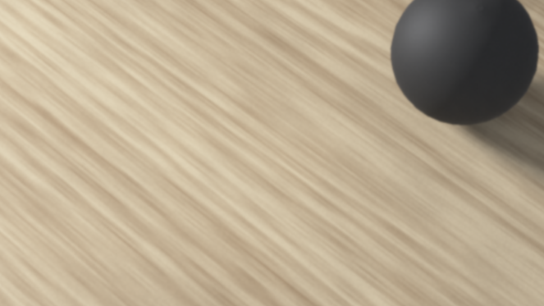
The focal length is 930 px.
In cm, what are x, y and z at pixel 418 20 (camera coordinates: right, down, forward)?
(3.8, -3.5, 24.0)

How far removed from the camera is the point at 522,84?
9.44 inches

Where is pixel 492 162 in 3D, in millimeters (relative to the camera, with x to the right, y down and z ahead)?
(62, 3, 258)

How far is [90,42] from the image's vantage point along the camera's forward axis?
0.902ft

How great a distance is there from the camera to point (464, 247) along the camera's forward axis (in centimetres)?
24.6

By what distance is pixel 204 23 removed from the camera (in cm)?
27.9

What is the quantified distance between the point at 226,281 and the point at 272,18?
0.085m

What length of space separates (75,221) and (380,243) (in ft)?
0.265

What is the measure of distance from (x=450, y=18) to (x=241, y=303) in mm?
90

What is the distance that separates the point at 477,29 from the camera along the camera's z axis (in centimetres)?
23.2

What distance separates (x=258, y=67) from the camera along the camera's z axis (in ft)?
0.892

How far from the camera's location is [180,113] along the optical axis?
0.866ft

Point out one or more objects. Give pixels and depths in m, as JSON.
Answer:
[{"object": "ball", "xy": [464, 52], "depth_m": 0.232}]

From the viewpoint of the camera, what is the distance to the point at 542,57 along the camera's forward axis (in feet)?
0.905
